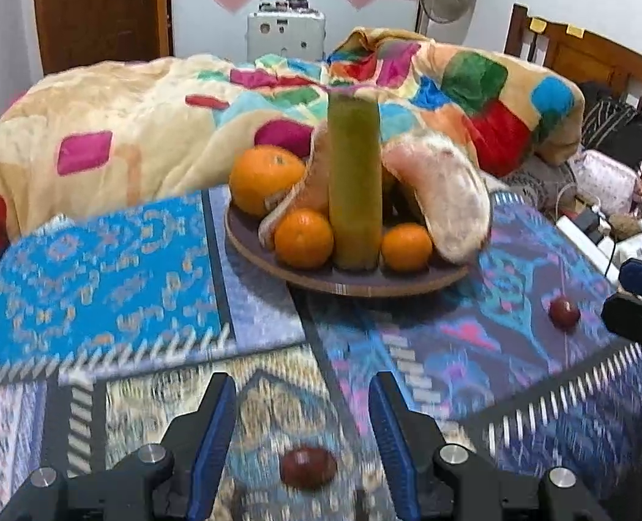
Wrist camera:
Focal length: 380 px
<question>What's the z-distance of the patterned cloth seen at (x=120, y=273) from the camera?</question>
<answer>24.8 centimeters.</answer>
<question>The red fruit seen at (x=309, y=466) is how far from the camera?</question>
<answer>14.3 centimeters.</answer>
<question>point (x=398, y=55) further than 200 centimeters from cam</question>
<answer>No.</answer>
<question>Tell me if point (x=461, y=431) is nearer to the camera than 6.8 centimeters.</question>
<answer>No.</answer>
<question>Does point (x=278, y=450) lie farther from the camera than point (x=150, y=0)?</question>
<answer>No.</answer>
